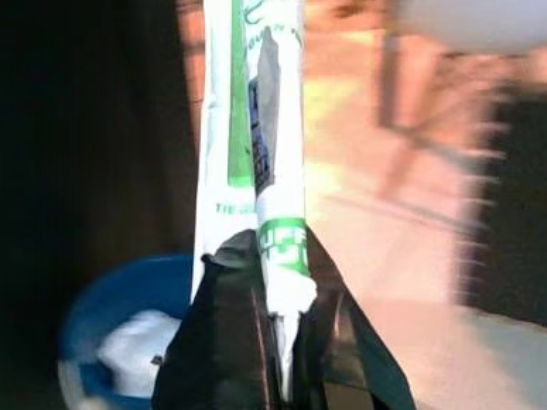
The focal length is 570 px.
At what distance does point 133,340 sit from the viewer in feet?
3.034

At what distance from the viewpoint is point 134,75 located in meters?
0.874

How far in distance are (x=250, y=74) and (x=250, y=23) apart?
0.010 meters

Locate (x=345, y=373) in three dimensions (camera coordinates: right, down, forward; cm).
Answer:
(0.8, 1.9, 6.9)

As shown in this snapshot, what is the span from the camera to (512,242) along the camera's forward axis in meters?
1.013

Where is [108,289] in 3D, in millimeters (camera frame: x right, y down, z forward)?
(-268, 137, 914)

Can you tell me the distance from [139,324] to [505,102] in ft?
2.180

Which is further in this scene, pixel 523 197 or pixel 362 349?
pixel 523 197

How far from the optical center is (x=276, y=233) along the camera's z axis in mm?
80

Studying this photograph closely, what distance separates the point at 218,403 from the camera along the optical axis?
0.066m

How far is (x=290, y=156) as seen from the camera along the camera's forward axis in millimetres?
87

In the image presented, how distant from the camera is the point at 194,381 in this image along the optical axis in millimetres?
68

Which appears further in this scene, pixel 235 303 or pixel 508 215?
pixel 508 215

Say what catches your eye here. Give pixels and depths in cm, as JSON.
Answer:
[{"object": "white-green wrapper", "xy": [250, 60], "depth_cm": 10.1}]

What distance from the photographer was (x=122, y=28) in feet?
2.718

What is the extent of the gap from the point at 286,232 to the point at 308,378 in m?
0.020

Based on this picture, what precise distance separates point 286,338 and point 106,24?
32.30 inches
